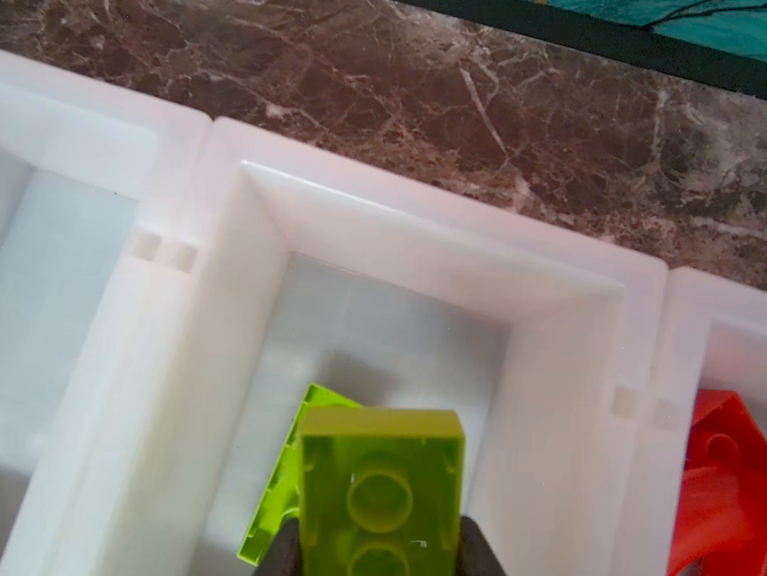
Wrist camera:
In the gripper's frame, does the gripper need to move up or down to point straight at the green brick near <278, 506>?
down
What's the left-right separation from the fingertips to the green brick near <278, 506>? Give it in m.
left 0.036
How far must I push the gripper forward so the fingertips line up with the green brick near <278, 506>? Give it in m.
0.042
